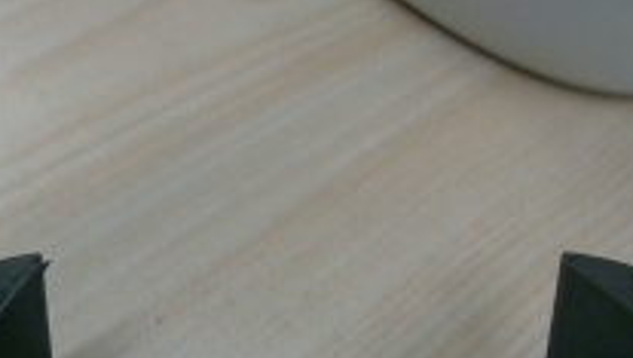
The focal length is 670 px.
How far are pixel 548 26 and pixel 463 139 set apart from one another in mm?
31

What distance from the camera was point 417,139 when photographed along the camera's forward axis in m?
0.151

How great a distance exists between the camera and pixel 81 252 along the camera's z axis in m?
0.121

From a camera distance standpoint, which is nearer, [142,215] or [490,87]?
[142,215]

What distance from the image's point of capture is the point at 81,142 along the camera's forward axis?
13.6cm

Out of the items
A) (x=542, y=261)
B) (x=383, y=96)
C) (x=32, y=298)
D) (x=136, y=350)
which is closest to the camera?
(x=32, y=298)

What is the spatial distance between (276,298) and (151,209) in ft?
0.101

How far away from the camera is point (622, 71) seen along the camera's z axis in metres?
0.159

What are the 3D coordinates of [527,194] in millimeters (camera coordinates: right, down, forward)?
(44, 4, 146)

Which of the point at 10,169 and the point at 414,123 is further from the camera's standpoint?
the point at 414,123

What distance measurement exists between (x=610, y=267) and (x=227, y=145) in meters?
0.079

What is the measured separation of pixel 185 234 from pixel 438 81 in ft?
0.241

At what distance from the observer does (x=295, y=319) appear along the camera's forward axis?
12.0 centimetres

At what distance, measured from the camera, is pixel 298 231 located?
0.131 m

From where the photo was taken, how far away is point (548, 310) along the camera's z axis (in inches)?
5.09

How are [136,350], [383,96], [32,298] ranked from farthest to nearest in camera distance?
1. [383,96]
2. [136,350]
3. [32,298]

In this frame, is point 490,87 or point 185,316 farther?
point 490,87

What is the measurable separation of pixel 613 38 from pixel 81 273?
0.397 ft

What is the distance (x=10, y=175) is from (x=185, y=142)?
36 mm

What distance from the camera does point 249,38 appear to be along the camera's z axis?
0.534 ft

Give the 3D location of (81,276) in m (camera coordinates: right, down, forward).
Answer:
(-0.044, 0.018, 0.118)

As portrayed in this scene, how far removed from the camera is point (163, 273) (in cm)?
12.1

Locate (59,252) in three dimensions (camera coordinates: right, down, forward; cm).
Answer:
(-4.8, 1.4, 12.0)
